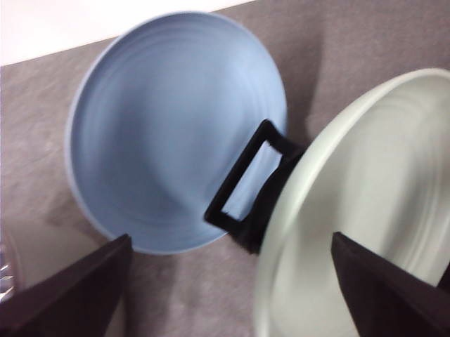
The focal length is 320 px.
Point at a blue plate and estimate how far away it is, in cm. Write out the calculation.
Location: (171, 103)
Endpoints: (107, 235), (232, 22)
Size in the image = √((232 - 107)² + (235 - 22)²) = 247 px
True size ≈ 19.1 cm
Distance from the camera = focal length · true size / size in the image = 320 · 19.1 / 247 = 24.7 cm
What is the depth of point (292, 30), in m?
0.395
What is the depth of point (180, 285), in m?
0.340
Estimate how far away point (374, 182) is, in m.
0.203
